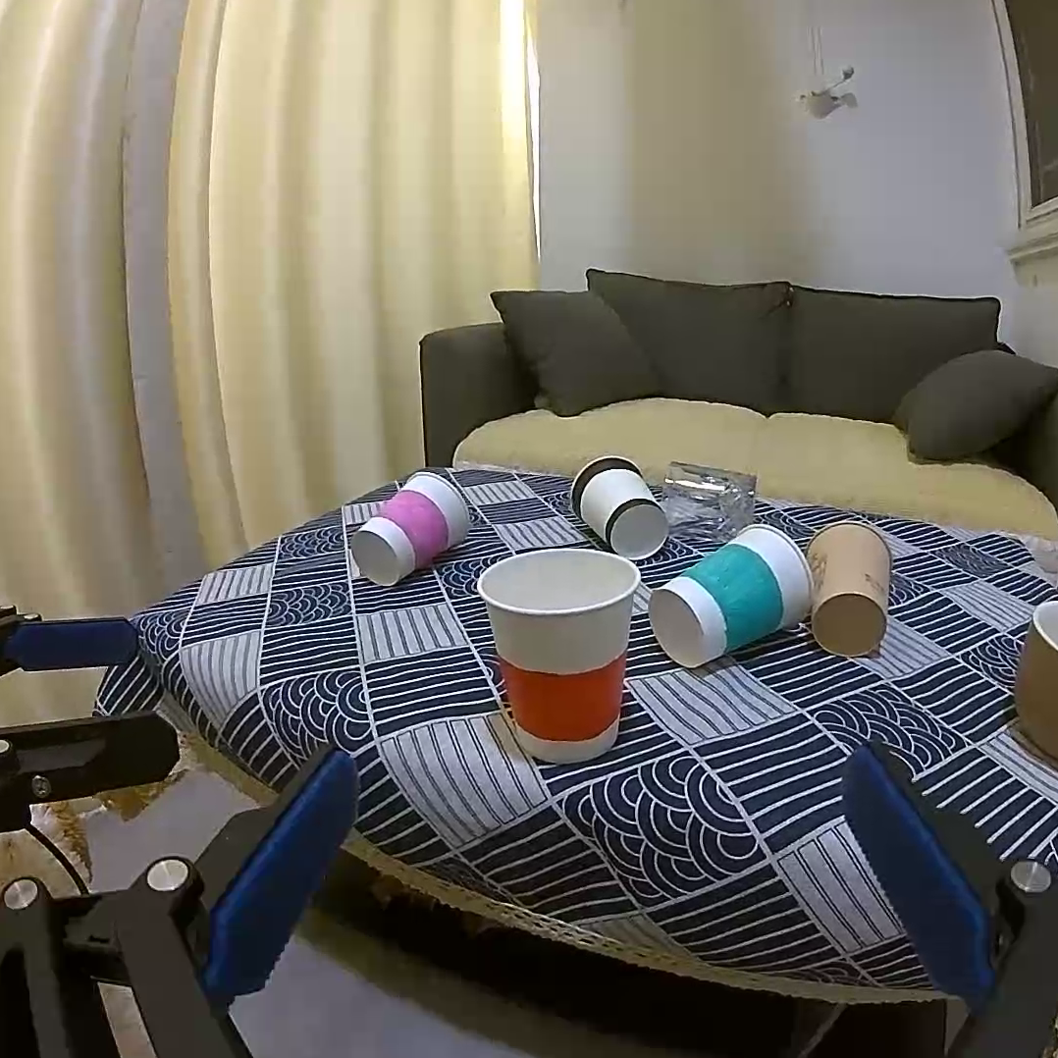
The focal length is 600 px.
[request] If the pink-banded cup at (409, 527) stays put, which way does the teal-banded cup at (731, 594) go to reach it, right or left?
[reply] left
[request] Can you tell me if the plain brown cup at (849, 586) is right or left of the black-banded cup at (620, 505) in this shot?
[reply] right
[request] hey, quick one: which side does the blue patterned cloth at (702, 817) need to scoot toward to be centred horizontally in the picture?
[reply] left
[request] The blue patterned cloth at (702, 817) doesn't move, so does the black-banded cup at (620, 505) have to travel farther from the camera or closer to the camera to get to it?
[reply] closer
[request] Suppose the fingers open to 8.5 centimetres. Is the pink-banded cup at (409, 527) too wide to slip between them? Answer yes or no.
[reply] no
